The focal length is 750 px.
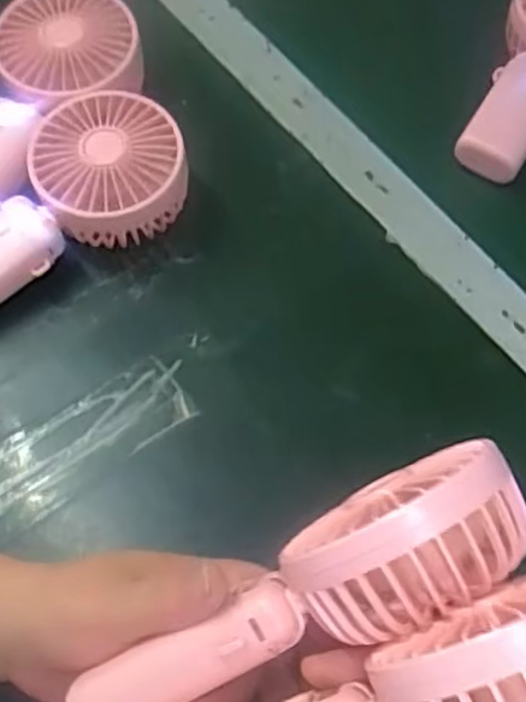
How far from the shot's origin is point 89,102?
1.544 ft

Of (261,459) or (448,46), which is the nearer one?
(261,459)

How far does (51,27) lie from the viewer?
0.493 metres

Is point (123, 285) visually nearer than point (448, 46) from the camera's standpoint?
Yes

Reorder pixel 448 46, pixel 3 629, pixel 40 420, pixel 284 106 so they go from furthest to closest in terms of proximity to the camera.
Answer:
1. pixel 448 46
2. pixel 284 106
3. pixel 40 420
4. pixel 3 629

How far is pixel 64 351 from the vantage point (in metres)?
0.437

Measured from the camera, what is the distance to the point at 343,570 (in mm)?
232

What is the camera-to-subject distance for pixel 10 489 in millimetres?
395

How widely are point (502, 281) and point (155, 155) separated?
0.721 ft

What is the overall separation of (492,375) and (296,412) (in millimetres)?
117

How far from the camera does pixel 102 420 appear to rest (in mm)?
414

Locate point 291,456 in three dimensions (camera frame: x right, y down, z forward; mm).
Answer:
(17, 62, 416)

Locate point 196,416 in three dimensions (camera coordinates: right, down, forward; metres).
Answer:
(-0.036, 0.039, 0.418)

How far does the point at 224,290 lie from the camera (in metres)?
0.457

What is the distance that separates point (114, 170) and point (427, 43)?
1.331ft

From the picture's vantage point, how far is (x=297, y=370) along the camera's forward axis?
43.7 cm

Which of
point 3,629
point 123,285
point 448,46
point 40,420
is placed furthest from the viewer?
point 448,46

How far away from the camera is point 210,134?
0.513m

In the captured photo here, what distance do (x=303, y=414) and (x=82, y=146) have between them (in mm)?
193

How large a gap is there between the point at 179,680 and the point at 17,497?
0.173 m

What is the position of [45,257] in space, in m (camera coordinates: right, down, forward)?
(-0.120, -0.048, 0.435)

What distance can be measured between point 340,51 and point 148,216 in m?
0.386

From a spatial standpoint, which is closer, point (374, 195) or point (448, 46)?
point (374, 195)
